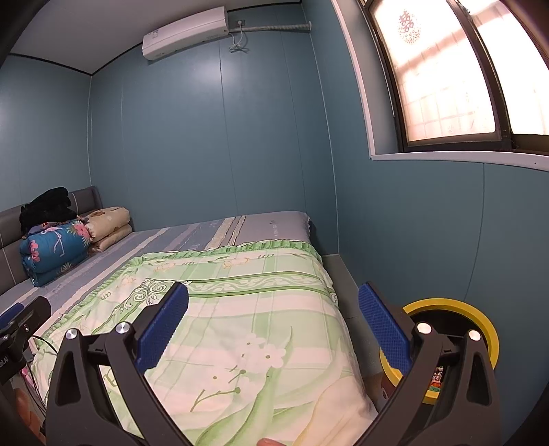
| the surface at (433, 109) → the blue wall seen at (411, 223) length | 465 mm. |
| farther one between the blue wall seen at (411, 223) and the surface at (245, 242) | The surface at (245, 242). |
| the surface at (114, 128) depth | 1654 mm. |
